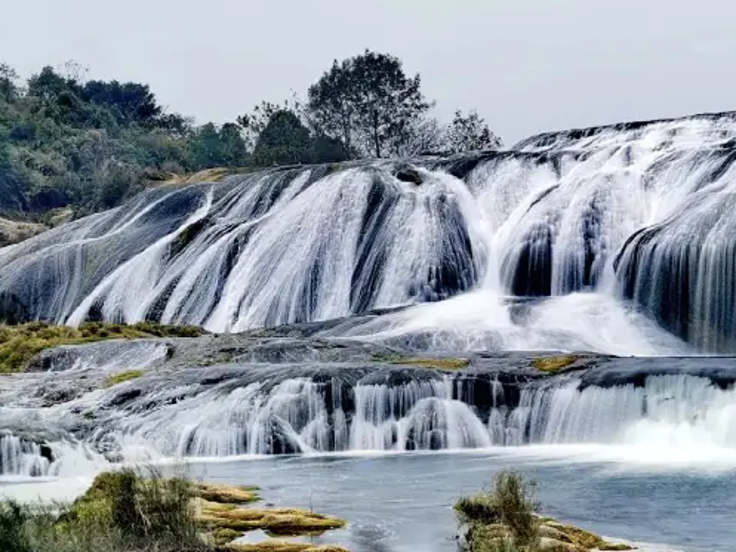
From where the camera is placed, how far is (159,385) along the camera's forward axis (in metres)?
24.3

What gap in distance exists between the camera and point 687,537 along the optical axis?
11.9 m

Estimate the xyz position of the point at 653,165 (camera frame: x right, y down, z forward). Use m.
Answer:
(10.68, -4.18, 41.69)

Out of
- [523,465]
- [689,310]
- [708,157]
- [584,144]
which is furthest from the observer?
[584,144]

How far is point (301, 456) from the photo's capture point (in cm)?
2185

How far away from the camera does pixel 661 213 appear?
127 feet

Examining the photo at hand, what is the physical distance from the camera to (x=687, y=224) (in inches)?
1373

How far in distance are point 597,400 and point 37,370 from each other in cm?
1583

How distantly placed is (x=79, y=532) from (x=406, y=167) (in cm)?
3565

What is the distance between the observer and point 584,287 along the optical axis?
122 ft

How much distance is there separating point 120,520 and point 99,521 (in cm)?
21

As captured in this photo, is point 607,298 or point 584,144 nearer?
point 607,298

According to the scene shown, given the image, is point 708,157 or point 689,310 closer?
point 689,310

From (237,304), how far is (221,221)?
21.3ft

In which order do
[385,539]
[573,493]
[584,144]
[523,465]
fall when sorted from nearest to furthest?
[385,539]
[573,493]
[523,465]
[584,144]

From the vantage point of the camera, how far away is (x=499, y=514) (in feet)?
32.0

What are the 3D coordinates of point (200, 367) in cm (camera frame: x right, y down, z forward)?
(-381, 211, 2640)

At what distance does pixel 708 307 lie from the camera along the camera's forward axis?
108ft

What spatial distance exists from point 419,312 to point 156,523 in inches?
951

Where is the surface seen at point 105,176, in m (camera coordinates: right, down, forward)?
(-14.95, -5.67, 67.12)

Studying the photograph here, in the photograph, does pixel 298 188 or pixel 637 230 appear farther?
pixel 298 188

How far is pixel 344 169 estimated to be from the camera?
46654 mm

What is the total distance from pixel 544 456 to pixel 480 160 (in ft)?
88.6
